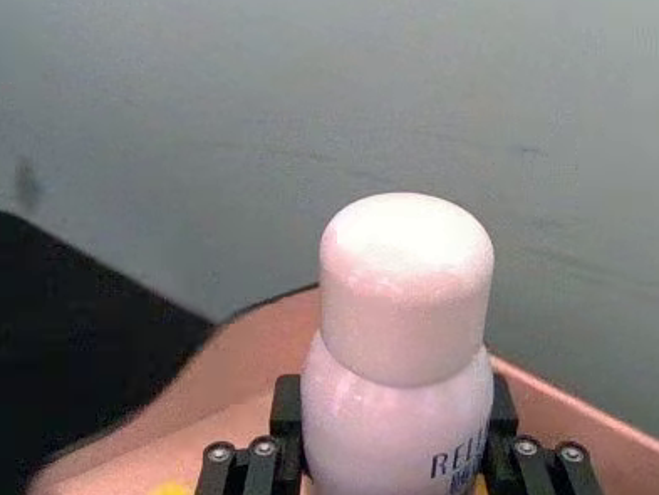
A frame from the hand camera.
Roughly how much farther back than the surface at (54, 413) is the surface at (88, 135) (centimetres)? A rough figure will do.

About 20 cm

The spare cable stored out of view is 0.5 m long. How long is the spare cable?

0.5 m

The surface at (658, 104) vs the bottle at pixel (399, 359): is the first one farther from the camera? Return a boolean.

True

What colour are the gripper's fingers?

Black

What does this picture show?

A robot gripper holds a white bottle with a rounded cap above an orange-pink container, with a plain grey surface behind.

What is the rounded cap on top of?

The bottle

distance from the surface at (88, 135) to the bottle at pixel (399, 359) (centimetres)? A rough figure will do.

About 64 cm

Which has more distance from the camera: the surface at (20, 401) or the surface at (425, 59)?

The surface at (20, 401)

